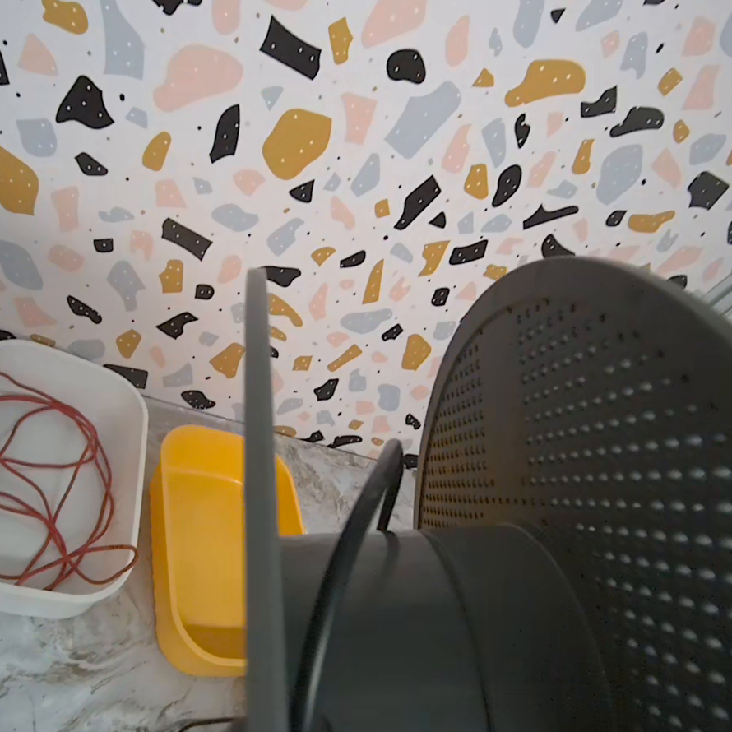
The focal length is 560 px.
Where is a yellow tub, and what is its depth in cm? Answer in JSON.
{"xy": [196, 484], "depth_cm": 64.0}
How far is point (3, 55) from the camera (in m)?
0.415
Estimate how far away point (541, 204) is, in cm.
60.9
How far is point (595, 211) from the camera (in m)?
0.629
